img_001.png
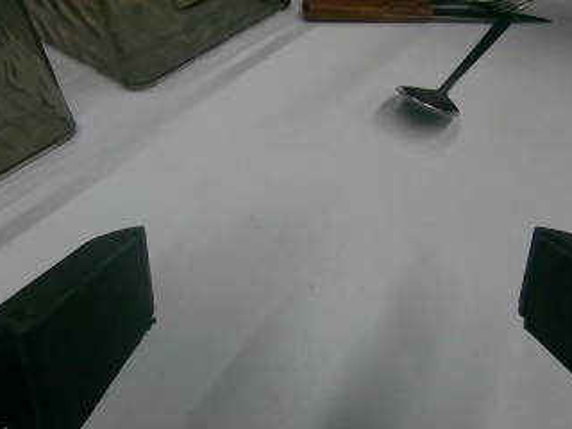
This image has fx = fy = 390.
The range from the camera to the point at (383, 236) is 16.4 cm.
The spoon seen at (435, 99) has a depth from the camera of 20.9 cm.
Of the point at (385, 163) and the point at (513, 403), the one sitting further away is the point at (385, 163).
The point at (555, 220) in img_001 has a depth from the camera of 17.6 cm.
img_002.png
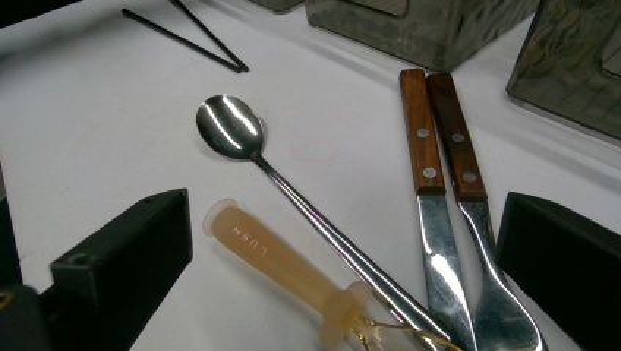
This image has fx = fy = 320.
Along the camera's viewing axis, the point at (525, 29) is 23.4 cm out.
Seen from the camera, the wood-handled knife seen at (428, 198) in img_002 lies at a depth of 14.9 cm.
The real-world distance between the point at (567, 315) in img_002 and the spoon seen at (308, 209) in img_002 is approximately 10.8 cm.
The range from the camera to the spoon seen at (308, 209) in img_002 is 16.0 cm.
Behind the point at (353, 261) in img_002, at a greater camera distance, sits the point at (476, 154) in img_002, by 2.9 cm.
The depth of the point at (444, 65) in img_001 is 25.4 cm.
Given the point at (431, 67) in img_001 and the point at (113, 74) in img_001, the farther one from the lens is the point at (431, 67) in img_001.
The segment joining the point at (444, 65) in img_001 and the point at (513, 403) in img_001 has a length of 21.0 cm.
